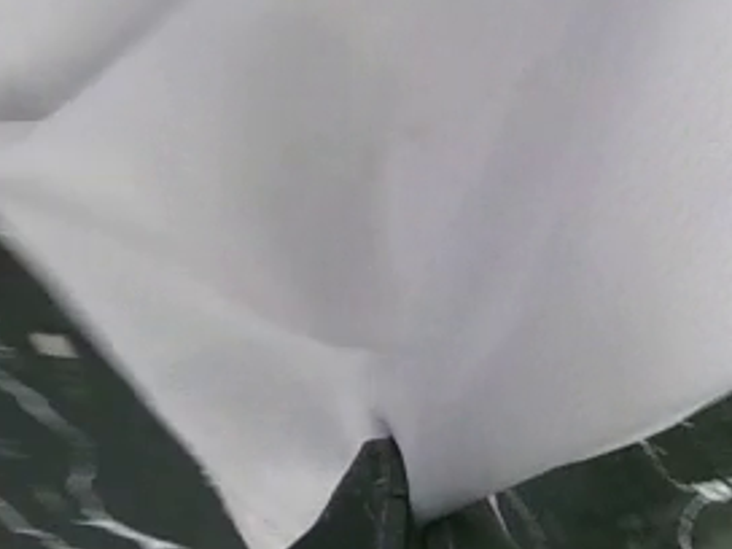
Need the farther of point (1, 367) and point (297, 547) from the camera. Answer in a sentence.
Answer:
Point (1, 367) is more distant.
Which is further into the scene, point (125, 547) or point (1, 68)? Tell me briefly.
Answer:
Farther: point (125, 547)
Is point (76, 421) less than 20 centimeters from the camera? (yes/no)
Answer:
No
